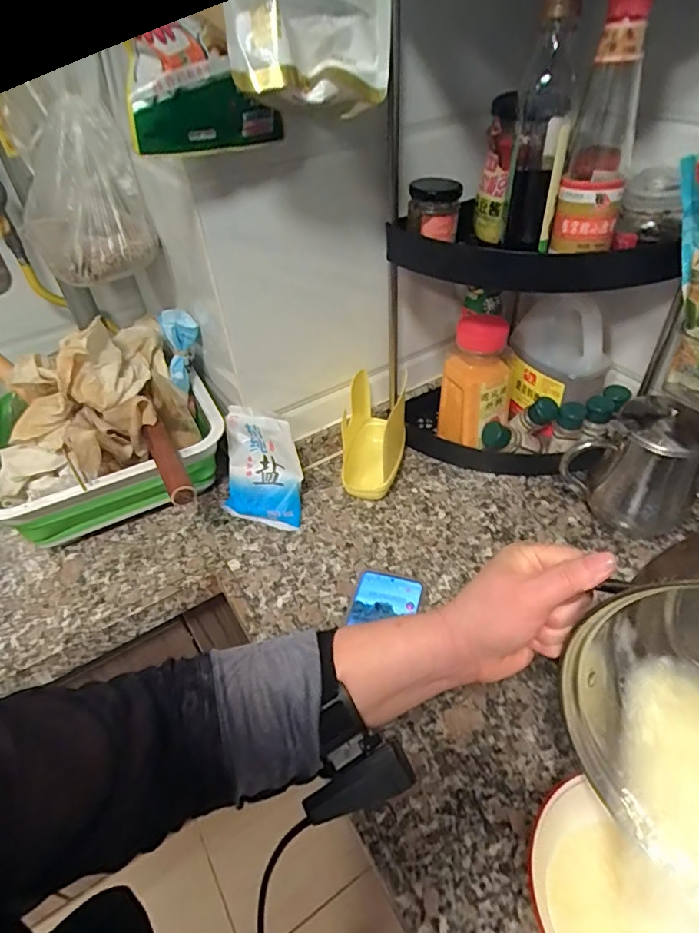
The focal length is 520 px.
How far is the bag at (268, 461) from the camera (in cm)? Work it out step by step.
Opposite edges: (265, 416), (264, 524)
True size ≈ 14.5 cm
Size in pixels = √((265 − 264)² + (524 − 416)²) = 108 px
Distance = focal length × true size ÷ size in pixels = 520 × 14.5 ÷ 108 = 69.8 cm
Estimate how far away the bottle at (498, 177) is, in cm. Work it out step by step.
Opposite edges: (505, 92), (486, 244)
True size ≈ 17.3 cm
Size in pixels = √((505 − 486)² + (244 − 92)²) = 153 px
Distance = focal length × true size ÷ size in pixels = 520 × 17.3 ÷ 153 = 58.8 cm
